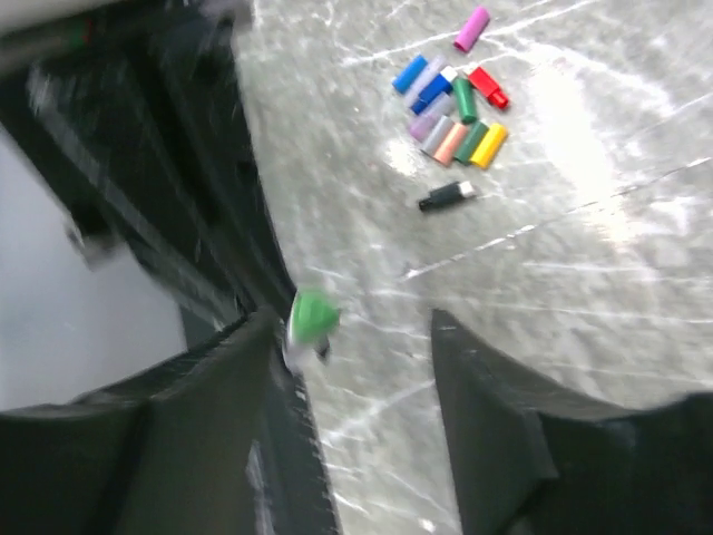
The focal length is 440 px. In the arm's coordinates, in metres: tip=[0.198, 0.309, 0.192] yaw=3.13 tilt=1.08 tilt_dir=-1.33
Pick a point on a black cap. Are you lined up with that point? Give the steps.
Black cap: pixel (446, 197)
Going straight down, the gripper lands at: (468, 325)
Offset right in the picture: about -0.010 m
Offset up in the picture: about 0.090 m
Picture right, in the arm's axes = (cos(yaw), sin(yaw)) = (cos(3.13), sin(3.13)) = (-1.000, 0.012)
Picture up, in the arm's axes = (-sin(yaw), cos(yaw)) = (-0.012, -1.000)
Move = offset right * picture right + offset up * picture up = -0.010 * (-1.000, 0.012) + 0.090 * (-0.012, -1.000) = (0.009, -0.090) m
Target = tip + move = (0.198, 0.309) + (0.009, -0.090) = (0.207, 0.219) m
Length of the move = sqrt(0.009^2 + (-0.090)^2) = 0.090 m
Lined up (within 0.02 m)? 0.090 >= 0.02, so no
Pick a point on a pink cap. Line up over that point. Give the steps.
Pink cap: pixel (474, 27)
Going straight down, the gripper lands at: (468, 325)
Offset right in the picture: about 0.014 m
Offset up in the picture: about 0.216 m
Picture right, in the arm's axes = (cos(yaw), sin(yaw)) = (cos(3.13), sin(3.13)) = (-1.000, 0.012)
Picture up, in the arm's axes = (-sin(yaw), cos(yaw)) = (-0.012, -1.000)
Move = offset right * picture right + offset up * picture up = 0.014 * (-1.000, 0.012) + 0.216 * (-0.012, -1.000) = (-0.017, -0.216) m
Target = tip + move = (0.198, 0.309) + (-0.017, -0.216) = (0.181, 0.093) m
Length of the move = sqrt((-0.017)^2 + (-0.216)^2) = 0.217 m
Already lined up (within 0.02 m)? 0.217 >= 0.02, so no
